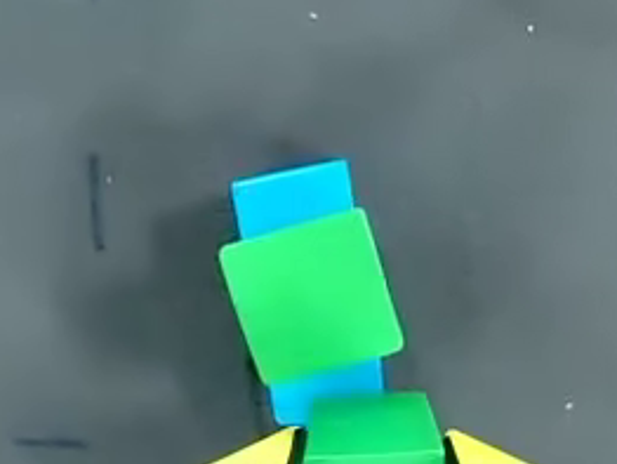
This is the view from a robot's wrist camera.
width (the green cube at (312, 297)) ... 2.9 cm
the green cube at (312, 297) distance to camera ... 9.6 cm
